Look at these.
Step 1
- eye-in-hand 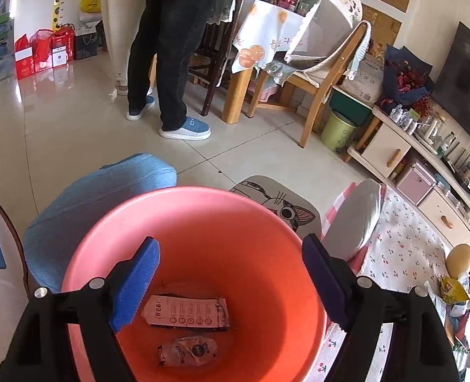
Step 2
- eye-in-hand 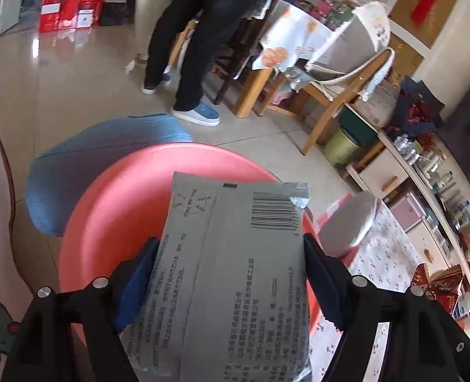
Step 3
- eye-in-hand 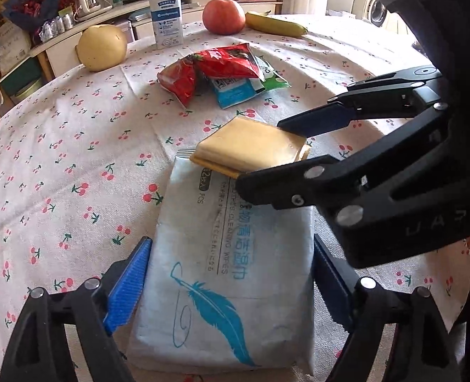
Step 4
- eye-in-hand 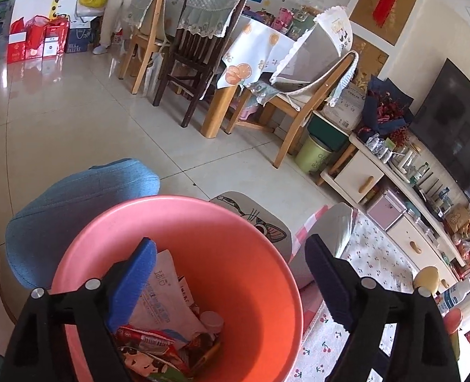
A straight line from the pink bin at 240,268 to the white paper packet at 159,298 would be 11 cm long.
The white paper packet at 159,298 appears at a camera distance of 24 cm.
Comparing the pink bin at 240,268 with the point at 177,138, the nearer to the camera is the pink bin at 240,268.
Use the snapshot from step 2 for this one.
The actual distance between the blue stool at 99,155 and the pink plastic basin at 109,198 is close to 8 cm.
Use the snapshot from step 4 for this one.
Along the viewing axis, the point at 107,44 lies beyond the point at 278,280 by 166 cm.
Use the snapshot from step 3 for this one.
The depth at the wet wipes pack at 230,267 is 10 cm.
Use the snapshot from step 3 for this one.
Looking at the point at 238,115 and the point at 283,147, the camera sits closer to the point at 283,147.
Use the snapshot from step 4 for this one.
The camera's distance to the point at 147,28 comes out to 109 cm.
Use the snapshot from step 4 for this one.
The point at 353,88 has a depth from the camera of 128 cm.
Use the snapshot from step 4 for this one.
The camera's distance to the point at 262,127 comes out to 177 cm.
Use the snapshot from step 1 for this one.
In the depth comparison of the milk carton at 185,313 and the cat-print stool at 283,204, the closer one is the milk carton.
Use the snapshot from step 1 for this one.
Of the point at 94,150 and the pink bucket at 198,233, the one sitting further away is the point at 94,150.
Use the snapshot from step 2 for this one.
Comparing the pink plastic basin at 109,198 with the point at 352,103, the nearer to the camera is the pink plastic basin at 109,198.
